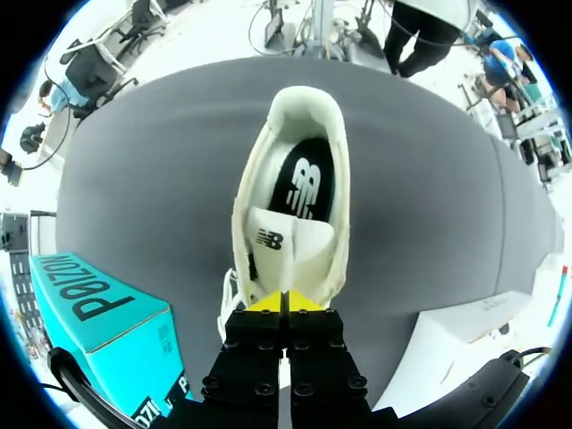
> Pick the farther one: the spot at (271, 94) or the tongue seen at (290, 249).
The spot at (271, 94)
> What depth does the camera see the spot at (232, 197) at? A rough figure will do. Spell it out.
Eight inches
> what is distance of the spot at (154, 172) to the camera
A rough figure will do. Spell it out.
Nine inches
> whats closer to the camera the spot at (172, 113) or the spot at (429, 315)
The spot at (429, 315)
